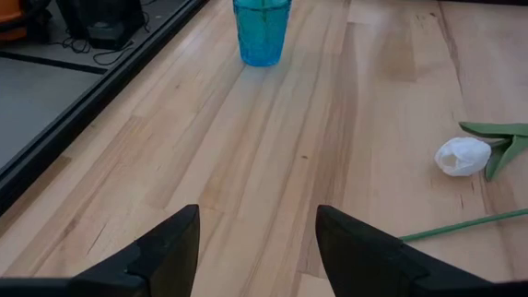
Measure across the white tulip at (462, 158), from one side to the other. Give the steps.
True size ≈ 3.1 cm
Edge pixels: (462, 137), (462, 175)
Size in the image = 175 − 137 = 38 px
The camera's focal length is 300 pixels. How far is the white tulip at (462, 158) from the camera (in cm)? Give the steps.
Depth = focal length × true size ÷ size in the image = 300 × 3.1 ÷ 38 = 24.5 cm
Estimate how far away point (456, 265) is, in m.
0.209
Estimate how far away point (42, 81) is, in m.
1.887
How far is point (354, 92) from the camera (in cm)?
34.4
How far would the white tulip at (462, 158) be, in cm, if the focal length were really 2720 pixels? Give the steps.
Depth = focal length × true size ÷ size in the image = 2720 × 3.1 ÷ 38 = 221.9 cm
